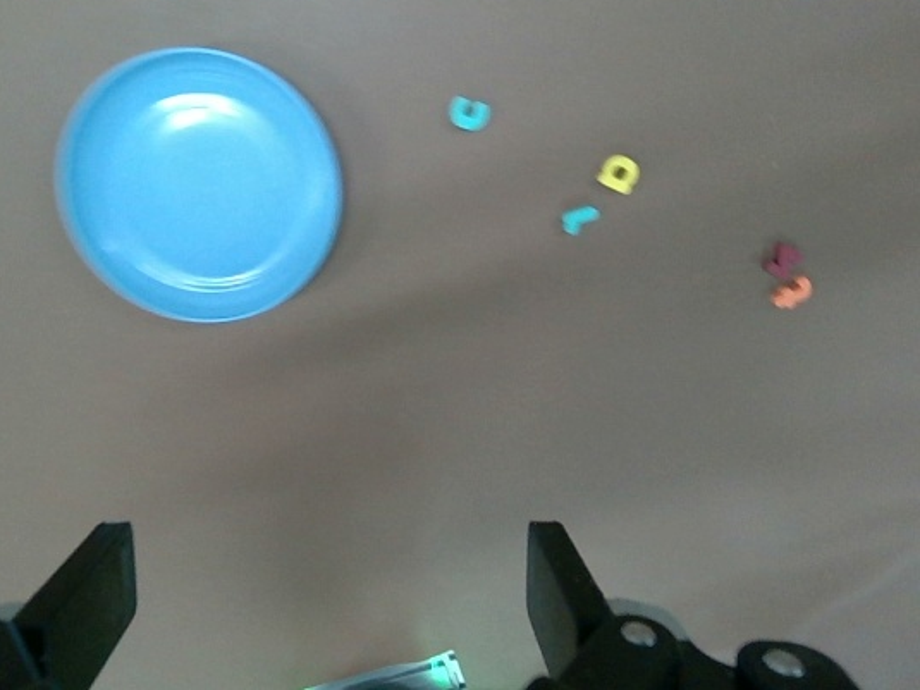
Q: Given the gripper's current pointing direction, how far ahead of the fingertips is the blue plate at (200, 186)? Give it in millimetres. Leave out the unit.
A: 339
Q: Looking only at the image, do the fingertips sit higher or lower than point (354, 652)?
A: higher
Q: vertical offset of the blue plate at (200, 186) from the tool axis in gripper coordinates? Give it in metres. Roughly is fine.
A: up: 0.11
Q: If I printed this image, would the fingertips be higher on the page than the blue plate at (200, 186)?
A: no
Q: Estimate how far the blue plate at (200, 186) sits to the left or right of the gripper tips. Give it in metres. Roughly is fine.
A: left: 0.12
